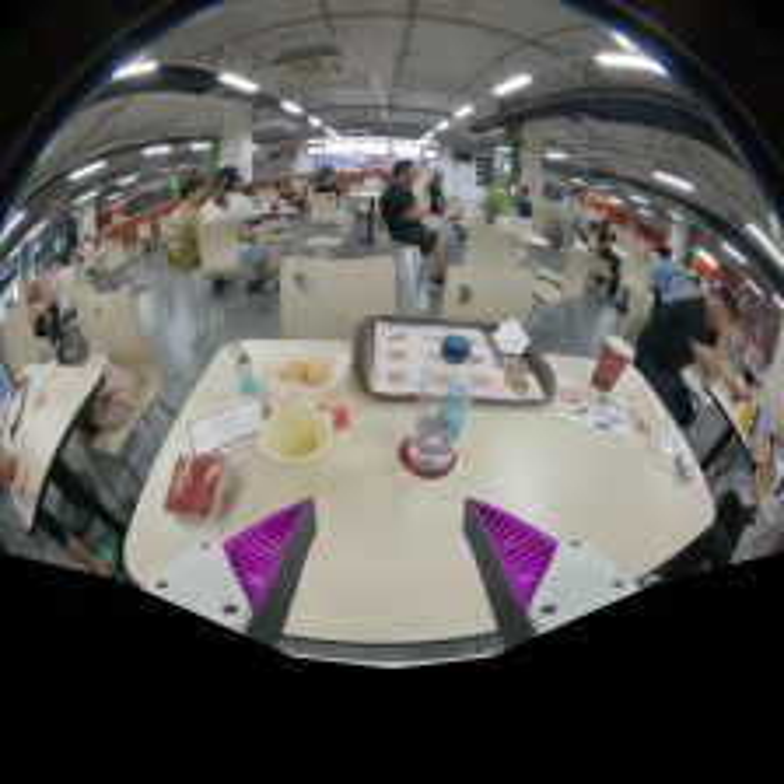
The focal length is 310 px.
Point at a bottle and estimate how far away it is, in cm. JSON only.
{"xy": [446, 379], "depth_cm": 33.0}
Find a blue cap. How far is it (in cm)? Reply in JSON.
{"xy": [456, 348], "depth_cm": 31.7}
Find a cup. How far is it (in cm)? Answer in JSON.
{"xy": [617, 351], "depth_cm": 55.7}
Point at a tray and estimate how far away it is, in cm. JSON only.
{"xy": [533, 362], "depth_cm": 65.8}
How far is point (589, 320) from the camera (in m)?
2.827
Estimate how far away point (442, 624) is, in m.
0.272
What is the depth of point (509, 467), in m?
0.455
